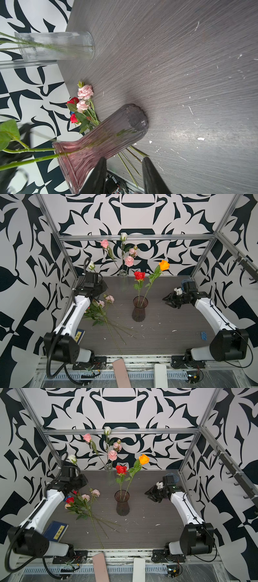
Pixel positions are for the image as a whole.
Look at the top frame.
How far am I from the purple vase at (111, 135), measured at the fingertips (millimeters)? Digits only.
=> 150
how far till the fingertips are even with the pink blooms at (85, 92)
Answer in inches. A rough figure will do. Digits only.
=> 14
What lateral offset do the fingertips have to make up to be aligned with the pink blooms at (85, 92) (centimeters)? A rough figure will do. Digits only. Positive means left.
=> 16
